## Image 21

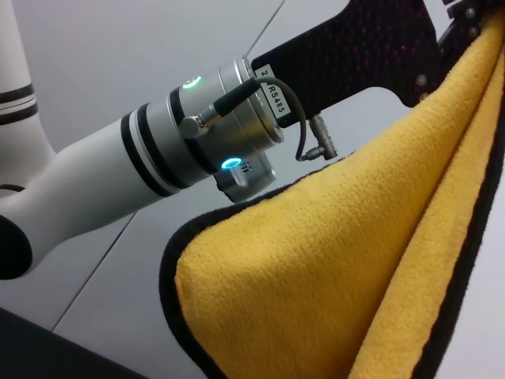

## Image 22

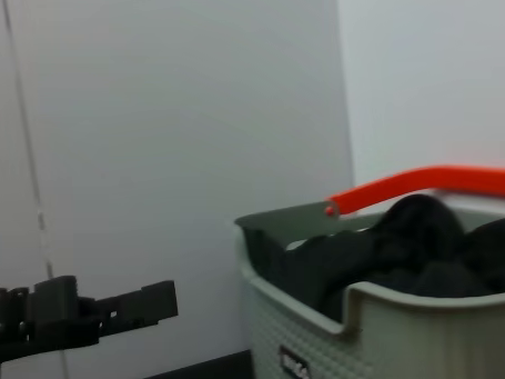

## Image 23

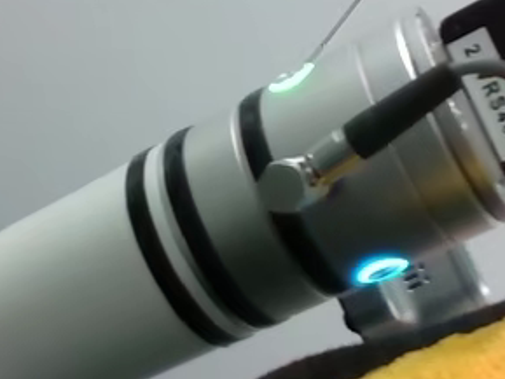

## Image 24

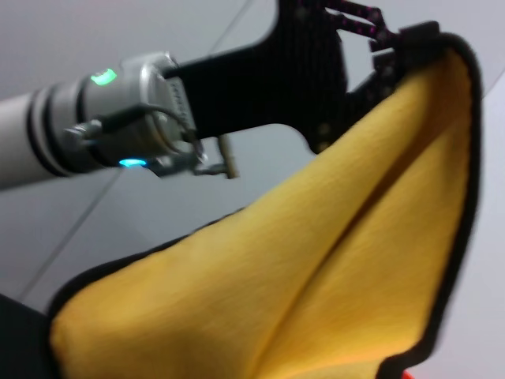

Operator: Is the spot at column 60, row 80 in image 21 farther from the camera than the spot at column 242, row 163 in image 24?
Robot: no
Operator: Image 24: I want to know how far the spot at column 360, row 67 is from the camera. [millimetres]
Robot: 682
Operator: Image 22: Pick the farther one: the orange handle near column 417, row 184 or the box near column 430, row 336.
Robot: orange handle
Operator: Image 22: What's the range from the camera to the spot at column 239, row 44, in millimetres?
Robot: 800
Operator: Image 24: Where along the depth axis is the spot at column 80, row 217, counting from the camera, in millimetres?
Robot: 597
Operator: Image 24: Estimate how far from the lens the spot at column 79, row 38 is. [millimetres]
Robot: 548
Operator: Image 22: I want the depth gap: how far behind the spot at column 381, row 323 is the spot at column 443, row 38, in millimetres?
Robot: 303
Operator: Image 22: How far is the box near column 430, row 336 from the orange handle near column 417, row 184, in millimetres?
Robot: 393
